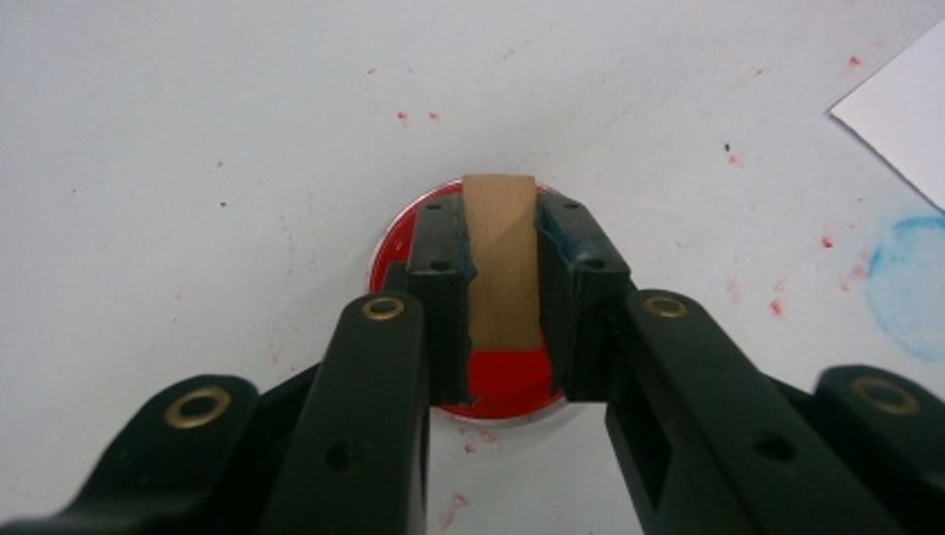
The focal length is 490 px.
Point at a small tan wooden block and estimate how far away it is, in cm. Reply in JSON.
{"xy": [498, 195], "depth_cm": 10.8}
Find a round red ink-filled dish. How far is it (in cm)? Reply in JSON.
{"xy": [509, 373], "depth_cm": 14.5}
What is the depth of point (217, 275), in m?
0.173
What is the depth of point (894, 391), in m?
0.063
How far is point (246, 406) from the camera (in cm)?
6.1
